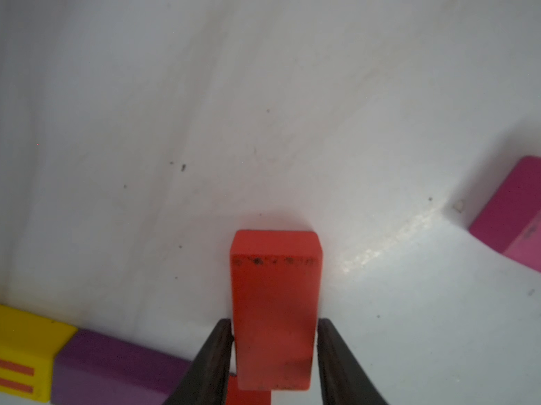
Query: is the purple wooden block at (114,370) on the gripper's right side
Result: Nope.
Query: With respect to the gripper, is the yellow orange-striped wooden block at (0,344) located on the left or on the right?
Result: Left.
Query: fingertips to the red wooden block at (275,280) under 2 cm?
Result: Nope.
